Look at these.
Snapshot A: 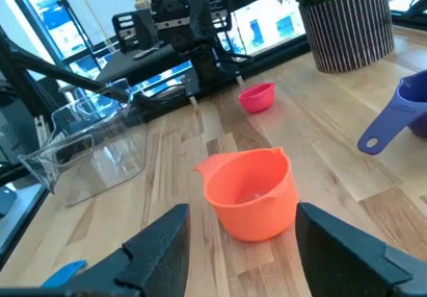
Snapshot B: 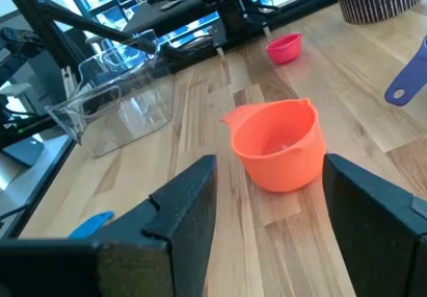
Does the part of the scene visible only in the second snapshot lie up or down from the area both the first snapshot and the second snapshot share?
Down.
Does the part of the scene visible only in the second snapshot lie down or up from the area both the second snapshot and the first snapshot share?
Down.
